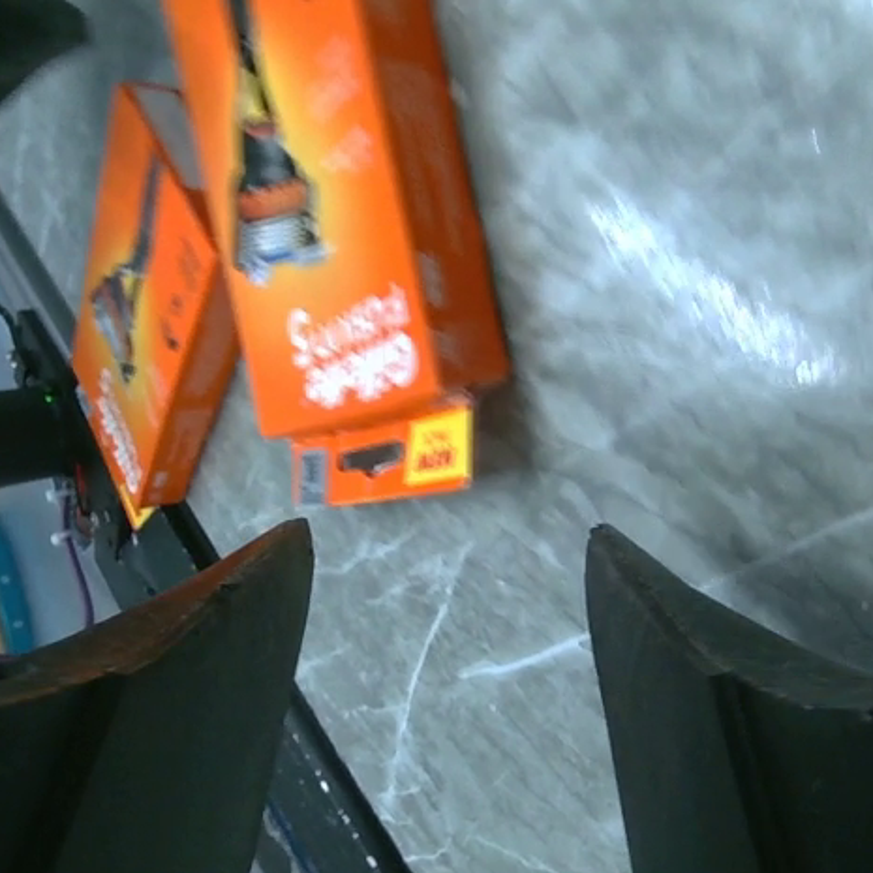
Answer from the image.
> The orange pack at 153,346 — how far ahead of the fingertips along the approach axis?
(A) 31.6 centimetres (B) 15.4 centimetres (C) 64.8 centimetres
(B) 15.4 centimetres
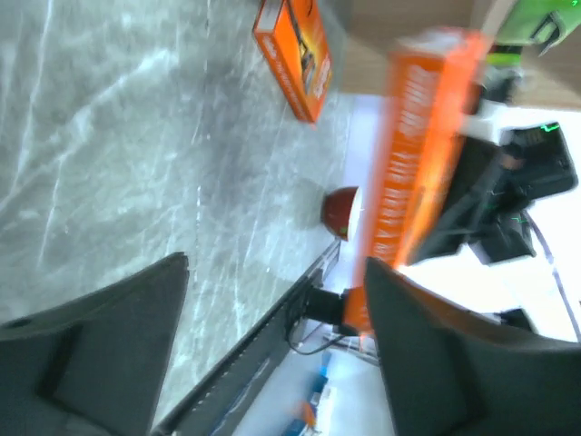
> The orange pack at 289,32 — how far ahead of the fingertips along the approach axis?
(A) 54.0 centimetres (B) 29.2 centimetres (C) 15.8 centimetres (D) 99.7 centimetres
(B) 29.2 centimetres
